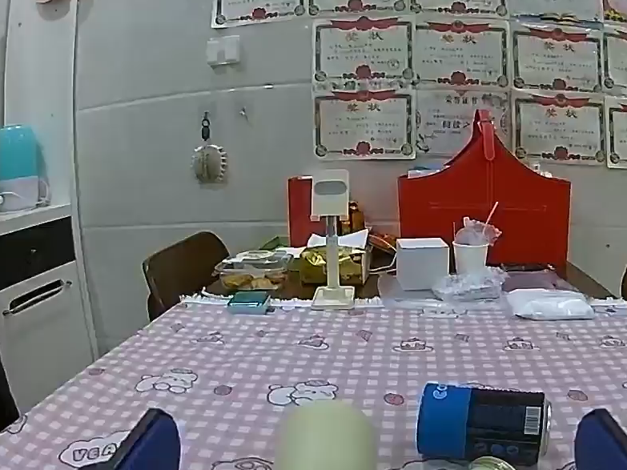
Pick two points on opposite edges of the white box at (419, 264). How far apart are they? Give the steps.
Actual span ~ 10.3 cm
Edge pixels: (396, 264), (448, 264)
Apparent span = 448 - 396 = 52 px
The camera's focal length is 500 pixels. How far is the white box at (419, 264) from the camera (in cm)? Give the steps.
Depth = focal length * actual span / apparent span = 500 * 10.3 / 52 = 99.0 cm
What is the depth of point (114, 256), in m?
1.485
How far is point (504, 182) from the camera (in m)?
1.120
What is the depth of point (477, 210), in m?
1.144
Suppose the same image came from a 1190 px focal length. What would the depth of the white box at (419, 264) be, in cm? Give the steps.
Depth = focal length * actual span / apparent span = 1190 * 10.3 / 52 = 235.7 cm
